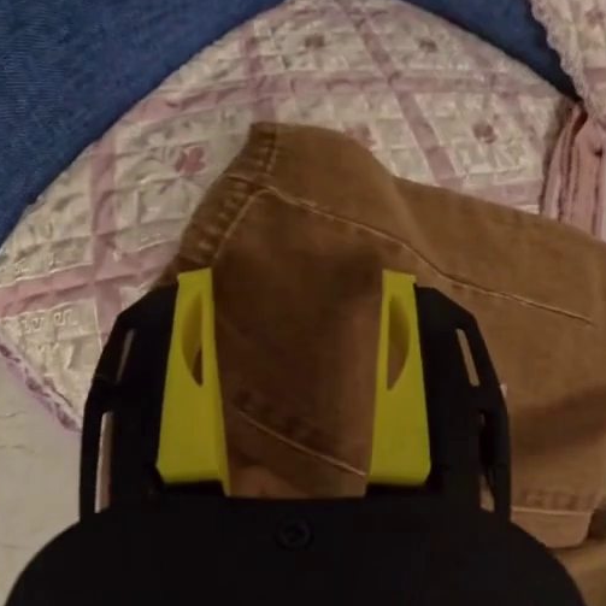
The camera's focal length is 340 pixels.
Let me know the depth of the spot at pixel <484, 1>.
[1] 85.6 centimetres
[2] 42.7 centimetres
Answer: 2
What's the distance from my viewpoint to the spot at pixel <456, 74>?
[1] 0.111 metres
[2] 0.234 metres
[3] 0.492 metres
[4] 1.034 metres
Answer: 3
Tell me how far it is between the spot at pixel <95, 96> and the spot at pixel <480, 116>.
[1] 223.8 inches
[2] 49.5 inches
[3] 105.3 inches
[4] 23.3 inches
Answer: 4
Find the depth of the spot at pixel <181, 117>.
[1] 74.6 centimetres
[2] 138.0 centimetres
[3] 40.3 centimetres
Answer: 3
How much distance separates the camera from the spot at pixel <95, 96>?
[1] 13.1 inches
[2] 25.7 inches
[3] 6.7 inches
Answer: 1
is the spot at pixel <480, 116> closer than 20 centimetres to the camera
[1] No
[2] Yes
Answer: 1
